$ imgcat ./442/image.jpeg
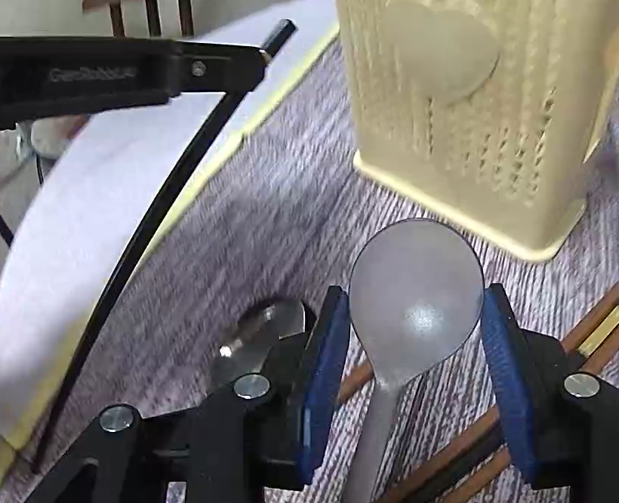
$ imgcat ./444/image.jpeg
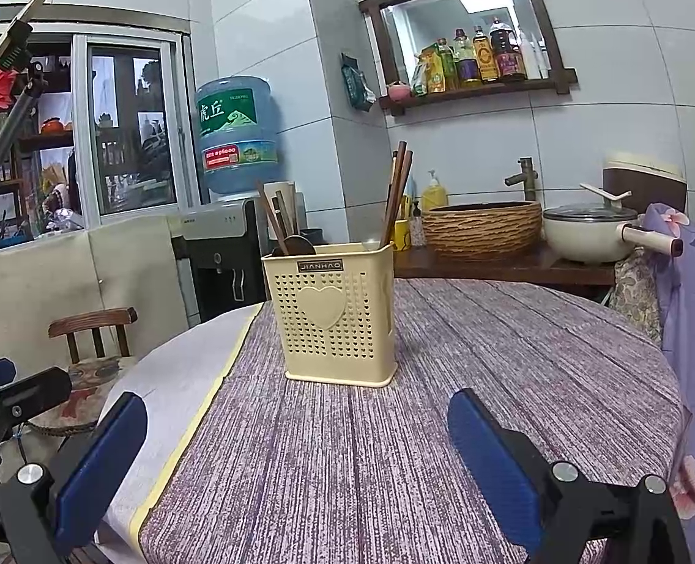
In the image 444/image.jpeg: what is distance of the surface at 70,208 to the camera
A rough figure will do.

I'd estimate 0.98 meters.

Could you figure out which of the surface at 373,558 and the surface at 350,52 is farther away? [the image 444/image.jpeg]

My answer is the surface at 350,52.

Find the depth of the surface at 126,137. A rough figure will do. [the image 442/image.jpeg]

0.35 meters or so.

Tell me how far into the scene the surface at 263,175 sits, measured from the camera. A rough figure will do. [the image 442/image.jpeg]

Depth: 0.29 meters.

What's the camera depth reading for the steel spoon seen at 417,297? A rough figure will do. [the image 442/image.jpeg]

The camera is 0.12 meters from the steel spoon seen at 417,297.

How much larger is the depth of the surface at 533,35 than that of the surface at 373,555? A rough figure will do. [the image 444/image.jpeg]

Estimated 0.82 meters.

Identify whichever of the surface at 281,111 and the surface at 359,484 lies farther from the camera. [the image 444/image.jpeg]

The surface at 281,111 sits farther back.

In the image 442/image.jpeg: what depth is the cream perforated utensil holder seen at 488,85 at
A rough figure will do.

The depth is 0.16 meters.

